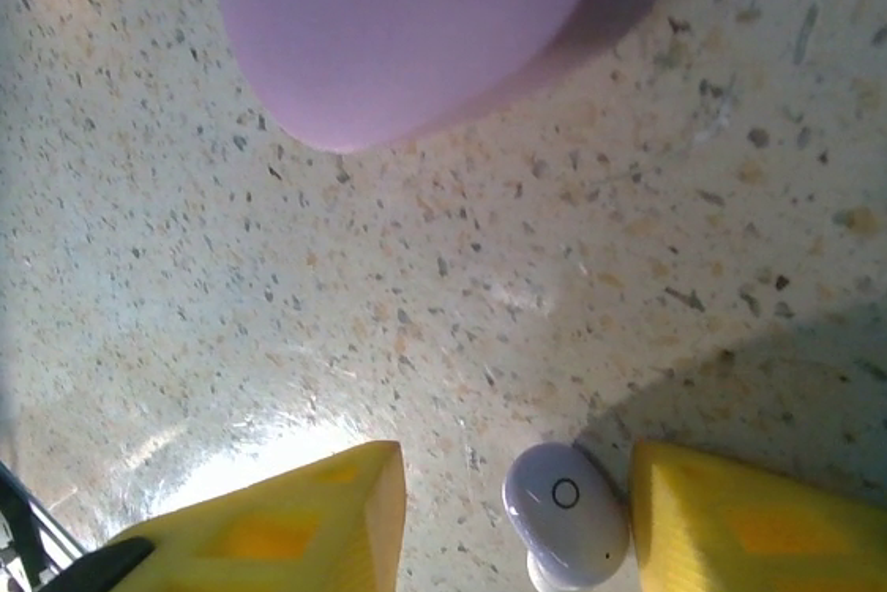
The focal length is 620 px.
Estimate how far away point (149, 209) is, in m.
0.16
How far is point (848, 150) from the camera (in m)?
0.07
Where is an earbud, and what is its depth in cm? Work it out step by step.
Pixel: (562, 509)
Edges: (520, 535), (618, 500)
Size in the image = √((618 - 520)² + (535 - 500)²) = 104 px
Actual size ≈ 1.6 cm
Depth = focal length × actual size / size in the image = 620 × 1.6 / 104 = 9.5 cm
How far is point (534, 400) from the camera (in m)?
0.10
